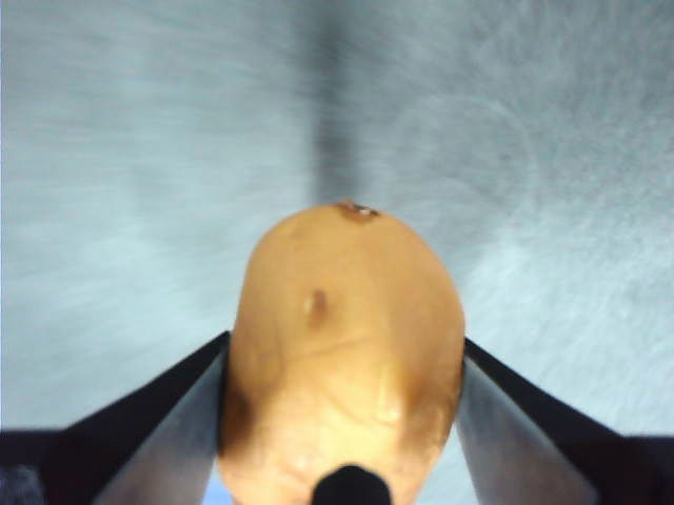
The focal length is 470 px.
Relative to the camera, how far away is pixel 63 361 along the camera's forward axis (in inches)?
8.46

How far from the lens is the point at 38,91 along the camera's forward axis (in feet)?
0.516

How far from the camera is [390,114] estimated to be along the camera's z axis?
6.02 inches

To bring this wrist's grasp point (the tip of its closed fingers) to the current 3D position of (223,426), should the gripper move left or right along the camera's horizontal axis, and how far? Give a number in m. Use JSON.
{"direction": "left", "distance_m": 0.026}

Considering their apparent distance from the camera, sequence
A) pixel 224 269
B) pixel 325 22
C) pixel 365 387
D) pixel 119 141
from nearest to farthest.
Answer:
pixel 365 387
pixel 325 22
pixel 119 141
pixel 224 269

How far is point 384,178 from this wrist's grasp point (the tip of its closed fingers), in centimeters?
6.0

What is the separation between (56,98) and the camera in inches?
6.22

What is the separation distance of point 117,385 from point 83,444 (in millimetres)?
174

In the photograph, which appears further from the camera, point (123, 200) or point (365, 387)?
point (123, 200)

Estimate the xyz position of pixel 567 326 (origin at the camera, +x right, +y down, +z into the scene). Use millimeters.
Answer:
(86, 29, 185)

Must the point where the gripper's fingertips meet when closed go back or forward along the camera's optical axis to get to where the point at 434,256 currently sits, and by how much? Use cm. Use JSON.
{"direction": "back", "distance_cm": 2.3}

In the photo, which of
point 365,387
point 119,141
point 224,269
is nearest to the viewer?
point 365,387

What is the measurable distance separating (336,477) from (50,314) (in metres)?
0.181

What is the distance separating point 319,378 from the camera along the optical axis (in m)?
0.086

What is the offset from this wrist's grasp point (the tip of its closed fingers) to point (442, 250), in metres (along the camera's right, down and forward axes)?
(0.036, -0.026, 0.041)

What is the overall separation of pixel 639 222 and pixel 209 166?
0.491 ft

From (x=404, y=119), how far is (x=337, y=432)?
10.4 cm

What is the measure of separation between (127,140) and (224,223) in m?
0.043

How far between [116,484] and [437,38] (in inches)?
5.33

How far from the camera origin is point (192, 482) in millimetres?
99

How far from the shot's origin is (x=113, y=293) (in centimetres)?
19.5

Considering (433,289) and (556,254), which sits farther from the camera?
(556,254)

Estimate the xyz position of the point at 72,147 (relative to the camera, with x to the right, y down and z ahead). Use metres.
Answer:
(-0.095, -0.036, 0.166)

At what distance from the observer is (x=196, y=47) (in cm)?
14.7

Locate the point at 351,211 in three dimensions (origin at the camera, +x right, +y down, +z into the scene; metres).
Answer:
(0.001, -0.009, 0.107)

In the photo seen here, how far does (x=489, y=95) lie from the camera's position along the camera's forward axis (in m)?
0.148

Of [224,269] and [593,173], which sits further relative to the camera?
[224,269]
